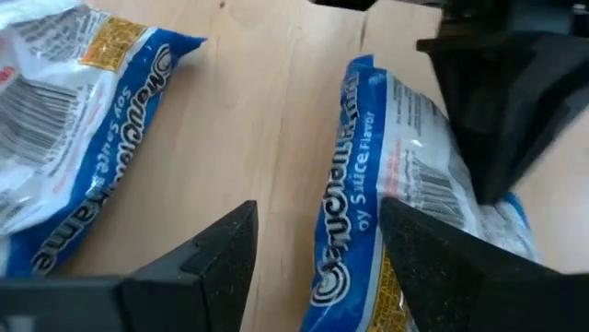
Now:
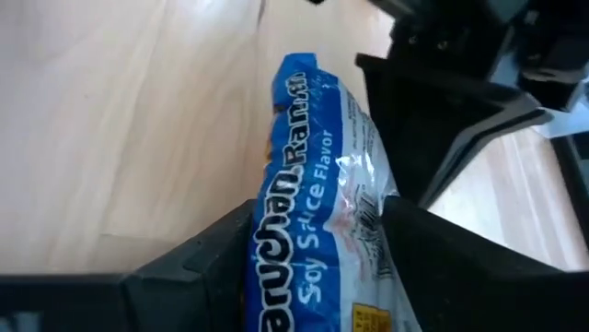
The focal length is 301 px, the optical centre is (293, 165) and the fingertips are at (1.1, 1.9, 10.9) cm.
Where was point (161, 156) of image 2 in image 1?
[299, 156]
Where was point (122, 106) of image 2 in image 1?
[273, 123]
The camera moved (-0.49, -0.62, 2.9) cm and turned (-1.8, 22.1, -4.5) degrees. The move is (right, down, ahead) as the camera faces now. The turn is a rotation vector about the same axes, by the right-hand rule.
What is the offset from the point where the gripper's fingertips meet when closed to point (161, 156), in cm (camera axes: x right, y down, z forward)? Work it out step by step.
In image 1: (299, 156)
Lens distortion: small
Without the rotation = (299, 156) rotated by (1.8, -22.1, 4.5) degrees = (179, 141)
Parallax in x = 179 − 161 = 18 px
Pixels from centre = 179 − 293 = -114 px
Depth = (focal length × move right − pixels from centre × move ahead) ÷ parallax = (301 × (-0.49) − (-114) × 2.9) ÷ 18 = (-147.49 − (-330.6)) ÷ 18 = 183.11 ÷ 18 = 10.2 cm
Right of the camera = (x − centre x) × depth ÷ focal length = (161 − 293) × 10.2 ÷ 301 = -4.5 cm
Down from the camera = (y − centre y) × depth ÷ focal length = (156 − 165) × 10.2 ÷ 301 = -0.3 cm
From the fingertips = (right, down, depth) − fingertips = (-4.5, -0.3, 10.2) − (1.1, 1.9, 10.9) = (-5.6, -2.2, -0.7) cm
Between the fingers? no
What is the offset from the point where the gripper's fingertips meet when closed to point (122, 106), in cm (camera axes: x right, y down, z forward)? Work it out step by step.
In image 1: (273, 123)
Lens distortion: small, but there's too little parallax to triangulate reliably
Estimated depth ≈ 9.6 cm
Right of the camera = (x − centre x) × depth ÷ focal length = (122 − 293) × 9.6 ÷ 301 = -5.5 cm
Down from the camera = (y − centre y) × depth ÷ focal length = (106 − 165) × 9.6 ÷ 301 = -1.9 cm
From the fingertips = (right, down, depth) − fingertips = (-5.5, -1.9, 9.6) − (1.1, 1.9, 10.9) = (-6.6, -3.8, -1.3) cm
Between the fingers? no
